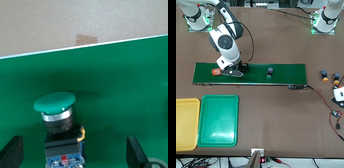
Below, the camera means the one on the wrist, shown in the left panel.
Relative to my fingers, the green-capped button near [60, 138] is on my left.
